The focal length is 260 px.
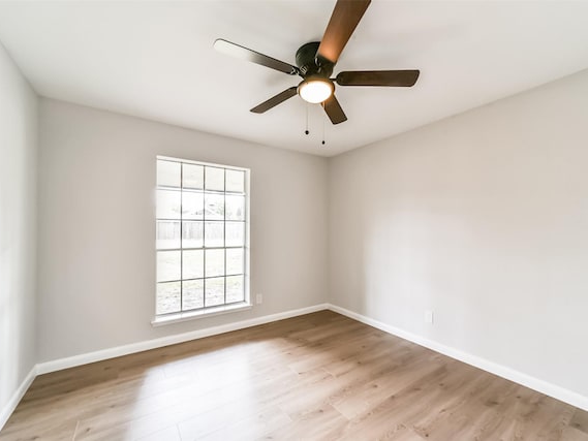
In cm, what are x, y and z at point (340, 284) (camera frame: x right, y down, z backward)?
(74, 101, -411)

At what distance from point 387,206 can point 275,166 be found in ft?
5.44

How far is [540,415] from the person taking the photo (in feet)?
6.06

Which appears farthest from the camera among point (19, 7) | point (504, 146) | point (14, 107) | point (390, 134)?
point (390, 134)

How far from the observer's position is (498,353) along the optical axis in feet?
7.74

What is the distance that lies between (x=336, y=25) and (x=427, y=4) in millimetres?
574

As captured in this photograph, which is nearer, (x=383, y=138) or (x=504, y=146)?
(x=504, y=146)

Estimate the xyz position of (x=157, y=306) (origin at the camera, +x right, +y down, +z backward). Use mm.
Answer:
(-1555, 980, -3012)

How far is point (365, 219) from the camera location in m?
3.73

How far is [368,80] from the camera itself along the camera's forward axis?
1693 millimetres

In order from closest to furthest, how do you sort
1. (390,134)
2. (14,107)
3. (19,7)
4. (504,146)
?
(19,7)
(14,107)
(504,146)
(390,134)

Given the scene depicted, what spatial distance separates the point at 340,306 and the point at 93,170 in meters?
3.60

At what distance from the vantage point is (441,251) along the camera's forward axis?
282 cm

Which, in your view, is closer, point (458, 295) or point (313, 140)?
point (458, 295)

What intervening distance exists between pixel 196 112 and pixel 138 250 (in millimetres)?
1594

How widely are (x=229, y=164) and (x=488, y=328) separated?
335 cm

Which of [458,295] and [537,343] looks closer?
[537,343]

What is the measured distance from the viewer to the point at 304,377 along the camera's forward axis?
2.35 metres

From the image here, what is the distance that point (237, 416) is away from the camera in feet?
6.13

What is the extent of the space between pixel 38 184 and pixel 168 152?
1.17 m

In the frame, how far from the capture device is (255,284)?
361 cm

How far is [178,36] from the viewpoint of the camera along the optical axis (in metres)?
1.69

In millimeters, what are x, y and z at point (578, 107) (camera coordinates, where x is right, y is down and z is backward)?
(2190, -868, -1971)
